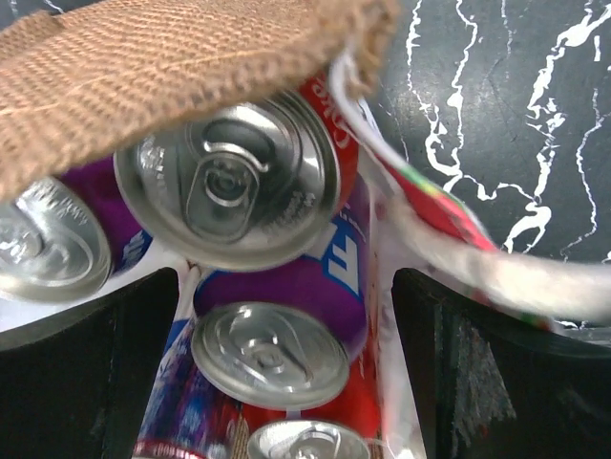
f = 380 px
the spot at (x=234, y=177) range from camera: 8.9 cm
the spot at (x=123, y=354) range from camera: 10.0 cm
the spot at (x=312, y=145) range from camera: 8.4 cm
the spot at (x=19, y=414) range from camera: 6.2 cm
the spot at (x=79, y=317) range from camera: 8.9 cm
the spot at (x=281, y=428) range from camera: 15.2 cm
